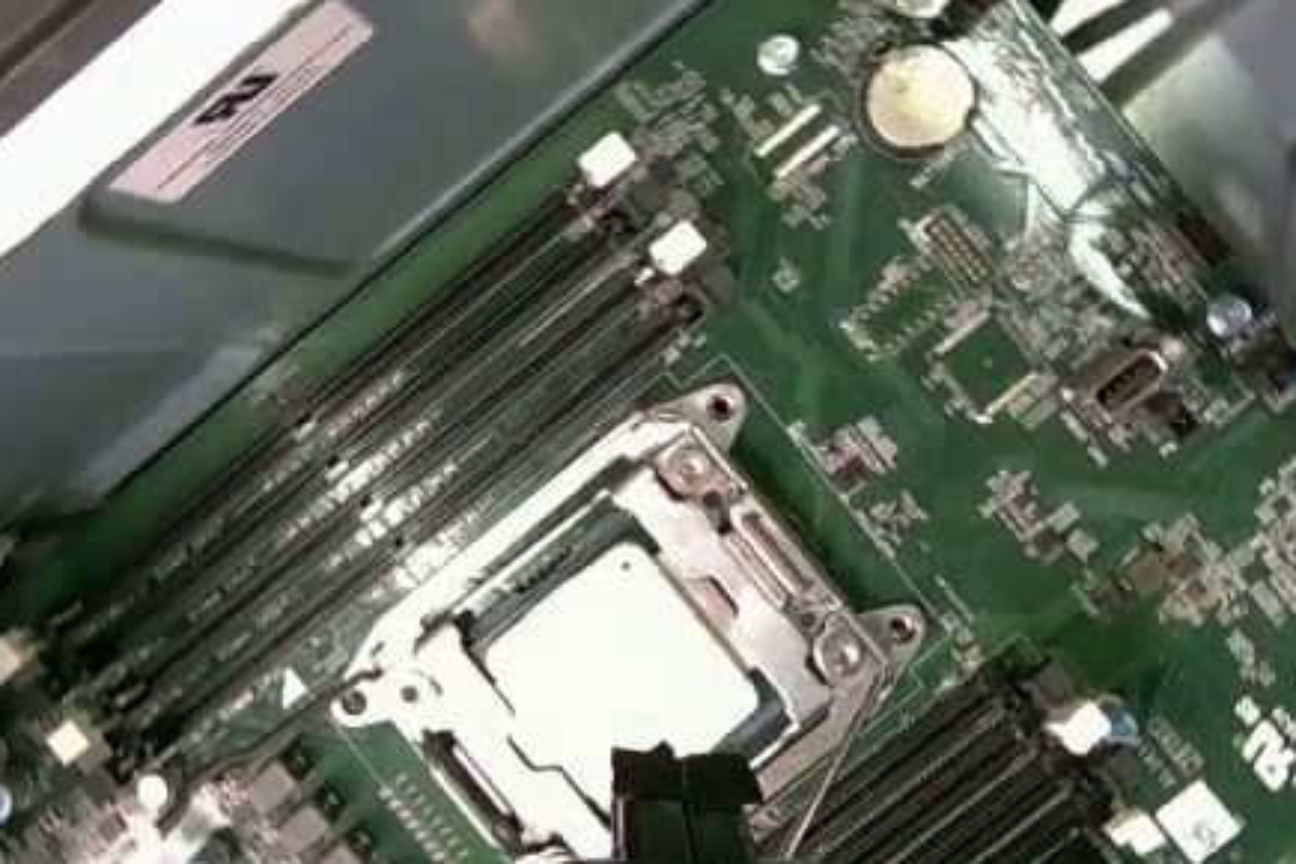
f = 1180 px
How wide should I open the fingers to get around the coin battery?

2.0 cm.

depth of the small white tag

22.9 cm.

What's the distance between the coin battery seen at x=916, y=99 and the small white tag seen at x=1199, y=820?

15.2 cm.

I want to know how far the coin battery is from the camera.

22.4 cm.

